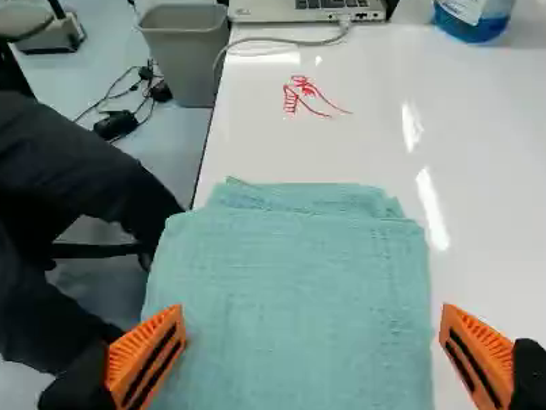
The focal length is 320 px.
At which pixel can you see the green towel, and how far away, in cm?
(287, 351), 18.0 cm

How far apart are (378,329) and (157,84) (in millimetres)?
1886

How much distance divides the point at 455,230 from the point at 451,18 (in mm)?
340

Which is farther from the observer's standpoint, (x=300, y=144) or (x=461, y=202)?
(x=300, y=144)

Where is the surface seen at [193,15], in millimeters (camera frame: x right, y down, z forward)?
(-341, -821, 1558)

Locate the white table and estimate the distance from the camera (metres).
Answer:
(525,269), 0.214 metres

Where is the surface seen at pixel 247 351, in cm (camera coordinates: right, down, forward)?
(-1.5, 8.5, 18.2)

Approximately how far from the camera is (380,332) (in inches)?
7.22

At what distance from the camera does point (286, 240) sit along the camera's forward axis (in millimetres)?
235

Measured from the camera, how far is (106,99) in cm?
185.8

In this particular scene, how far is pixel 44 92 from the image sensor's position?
6.422 feet

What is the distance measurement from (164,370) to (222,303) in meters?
0.053

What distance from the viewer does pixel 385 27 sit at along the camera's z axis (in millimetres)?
467

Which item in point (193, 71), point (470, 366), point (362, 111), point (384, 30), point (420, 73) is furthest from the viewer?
point (193, 71)

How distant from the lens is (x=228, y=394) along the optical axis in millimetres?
167

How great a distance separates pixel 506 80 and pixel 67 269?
133.7cm

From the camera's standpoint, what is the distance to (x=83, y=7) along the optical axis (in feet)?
8.874

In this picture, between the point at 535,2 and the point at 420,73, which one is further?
the point at 535,2

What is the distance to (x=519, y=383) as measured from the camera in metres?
0.097
